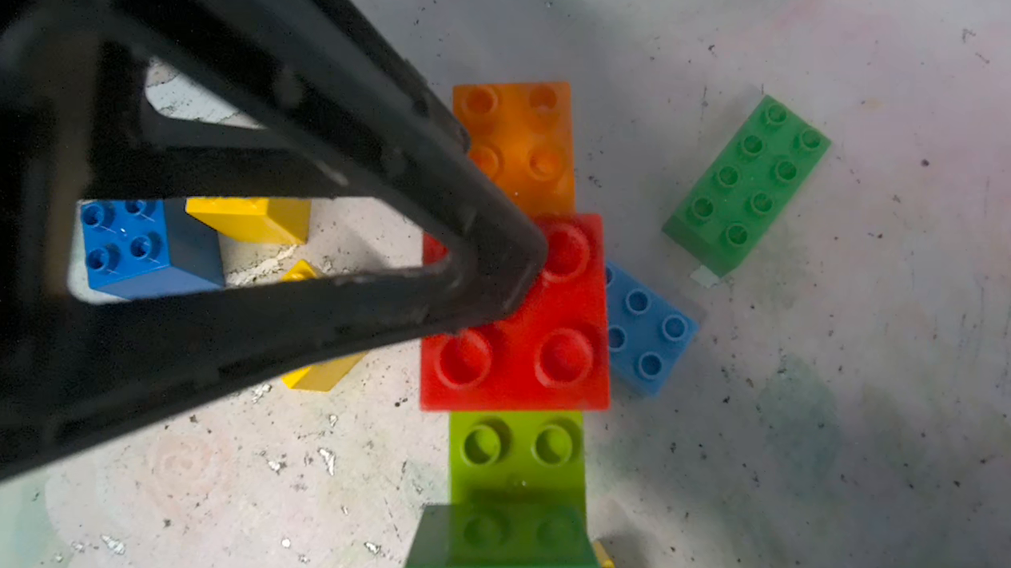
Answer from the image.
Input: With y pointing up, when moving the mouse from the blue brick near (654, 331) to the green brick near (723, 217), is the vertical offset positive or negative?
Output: positive
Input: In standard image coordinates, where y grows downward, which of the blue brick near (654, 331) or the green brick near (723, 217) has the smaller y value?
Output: the green brick
